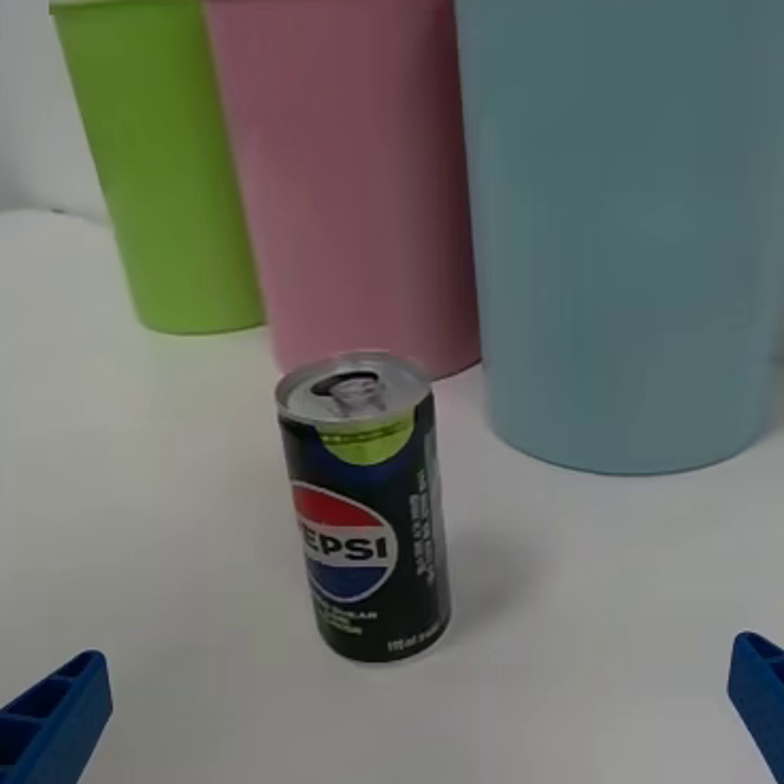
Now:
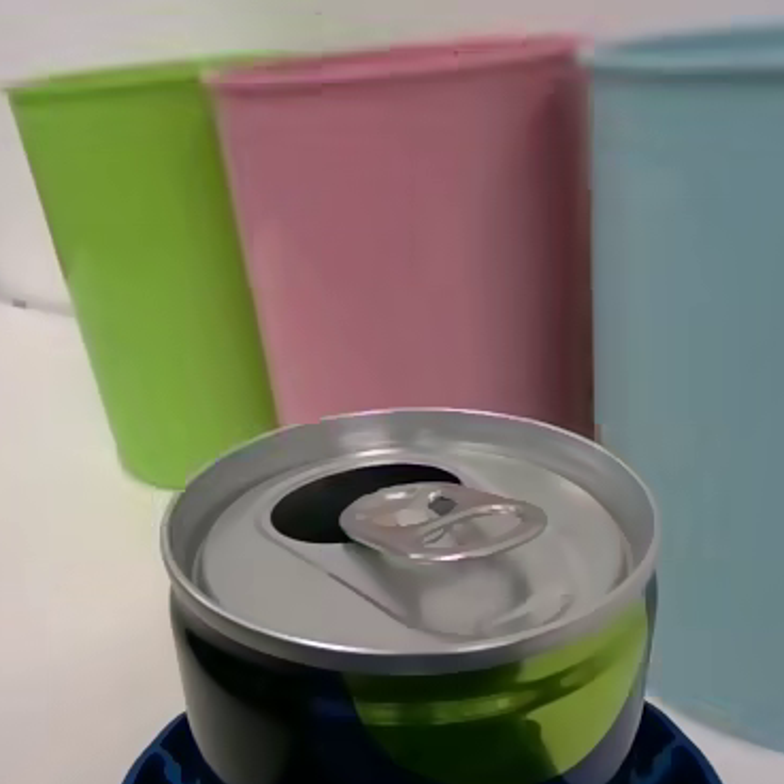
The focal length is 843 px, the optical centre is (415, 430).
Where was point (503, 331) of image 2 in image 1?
[419, 184]
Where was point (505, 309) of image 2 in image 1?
[419, 167]
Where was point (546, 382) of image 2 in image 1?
[455, 228]
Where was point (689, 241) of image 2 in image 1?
[510, 93]
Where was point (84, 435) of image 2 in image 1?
[111, 305]
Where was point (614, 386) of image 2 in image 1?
[482, 210]
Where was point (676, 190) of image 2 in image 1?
[500, 57]
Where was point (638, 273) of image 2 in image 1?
[486, 121]
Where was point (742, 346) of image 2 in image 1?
[547, 165]
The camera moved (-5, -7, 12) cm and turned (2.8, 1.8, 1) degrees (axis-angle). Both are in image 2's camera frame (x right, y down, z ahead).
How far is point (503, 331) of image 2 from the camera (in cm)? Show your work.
Same point in image 1: (419, 184)
Lens distortion: small
Without the rotation = (419, 184) rotated by (-2.8, -1.8, -1) degrees = (389, 228)
Disparity in x = 389 - 503 = -114 px
Pixels from centre = 389 - 415 = -26 px
Depth = (focal length · move right - pixels from centre · move ahead) / disparity = (843 · (-5) - (-26) · 12) / (-114) = (-4215 - (-312)) / (-114) = -3903 / (-114) = 34.2 cm
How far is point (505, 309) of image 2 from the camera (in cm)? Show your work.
Same point in image 1: (419, 167)
Lens distortion: small
Without the rotation = (419, 167) rotated by (-2.8, -1.8, -1) degrees = (388, 212)
Disparity in x = 388 - 505 = -117 px
Pixels from centre = 388 - 415 = -27 px
Depth = (focal length · move right - pixels from centre · move ahead) / disparity = (843 · (-5) - (-27) · 12) / (-117) = (-4215 - (-324)) / (-117) = -3891 / (-117) = 33.3 cm
